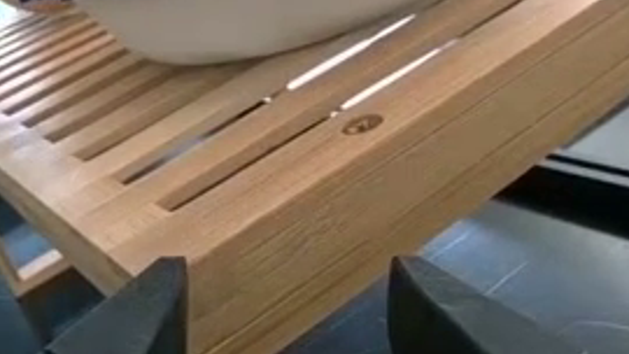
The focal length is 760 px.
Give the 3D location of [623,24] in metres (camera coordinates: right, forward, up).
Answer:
(0.075, 0.193, 0.037)

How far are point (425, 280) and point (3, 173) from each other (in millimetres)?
146

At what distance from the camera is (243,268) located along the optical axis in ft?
0.447

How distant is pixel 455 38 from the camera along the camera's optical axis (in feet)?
0.625

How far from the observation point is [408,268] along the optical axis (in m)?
0.103

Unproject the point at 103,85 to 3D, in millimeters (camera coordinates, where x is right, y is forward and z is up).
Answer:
(-72, 252, 31)

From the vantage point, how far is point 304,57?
0.692 ft

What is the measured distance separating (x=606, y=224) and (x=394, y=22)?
27.3 centimetres

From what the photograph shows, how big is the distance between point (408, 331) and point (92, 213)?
85mm

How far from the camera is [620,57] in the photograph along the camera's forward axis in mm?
195

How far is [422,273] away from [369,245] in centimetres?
5.4

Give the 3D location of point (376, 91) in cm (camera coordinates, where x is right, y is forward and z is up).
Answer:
(1.3, 17.1, 1.9)

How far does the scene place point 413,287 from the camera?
0.098m

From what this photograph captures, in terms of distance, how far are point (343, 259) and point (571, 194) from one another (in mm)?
345

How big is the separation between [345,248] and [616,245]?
0.306m

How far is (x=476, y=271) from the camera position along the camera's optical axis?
1.394 ft

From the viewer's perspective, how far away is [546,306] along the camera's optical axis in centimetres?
38.7

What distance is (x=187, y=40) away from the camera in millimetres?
215
